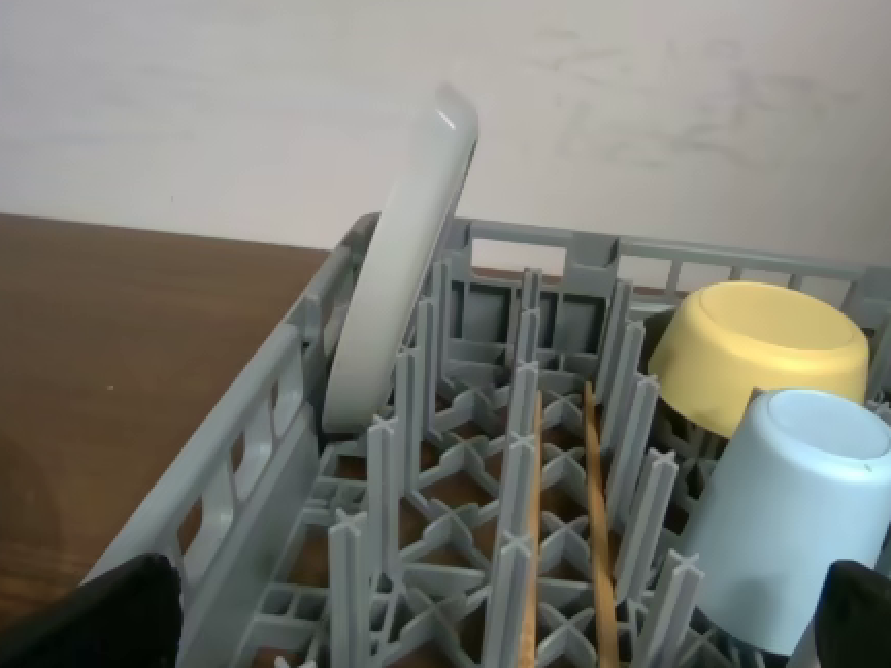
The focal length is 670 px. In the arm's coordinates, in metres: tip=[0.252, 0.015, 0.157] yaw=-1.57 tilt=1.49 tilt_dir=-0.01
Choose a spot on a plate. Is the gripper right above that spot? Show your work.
Plate: pixel (403, 256)
Going straight down, the gripper lands: below the image
Offset right in the image ≈ -0.035 m
Offset up in the image ≈ 0.179 m
Image right, in the arm's axes = (cos(yaw), sin(yaw)) = (cos(-1.57), sin(-1.57)) = (0.001, -1.000)
Image up, in the arm's axes = (-sin(yaw), cos(yaw)) = (1.000, 0.001)
Move = offset right × image right + offset up × image up = -0.035 × (0.001, -1.000) + 0.179 × (1.000, 0.001) = (0.179, 0.035) m
Goal = tip + move = (0.252, 0.015) + (0.179, 0.035) = (0.431, 0.050) m
Distance to move = √(0.179² + 0.035²) = 0.182 m
Lined up (within 0.02 m)? 0.182 ≥ 0.02, so no
